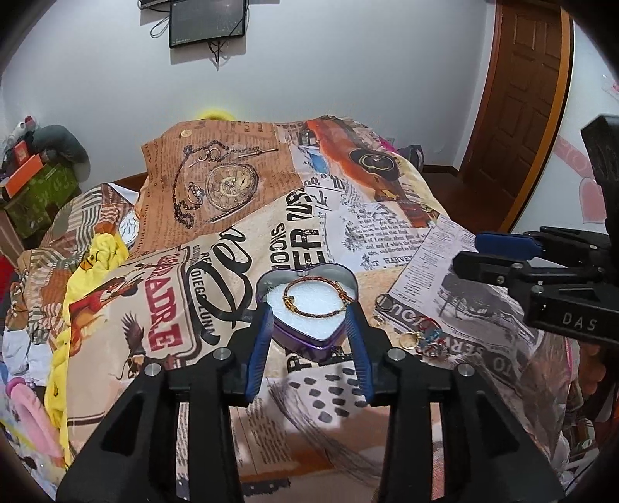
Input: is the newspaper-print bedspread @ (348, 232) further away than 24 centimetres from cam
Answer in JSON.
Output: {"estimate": true}
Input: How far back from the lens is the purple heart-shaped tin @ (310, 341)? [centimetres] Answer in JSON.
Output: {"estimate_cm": 18.1}
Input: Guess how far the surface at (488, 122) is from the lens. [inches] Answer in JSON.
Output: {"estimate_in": 52.7}
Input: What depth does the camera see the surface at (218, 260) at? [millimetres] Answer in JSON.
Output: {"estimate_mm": 292}
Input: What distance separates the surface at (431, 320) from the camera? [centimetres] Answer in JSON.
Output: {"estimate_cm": 23.0}
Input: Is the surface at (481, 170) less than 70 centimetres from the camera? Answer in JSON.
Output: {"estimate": false}
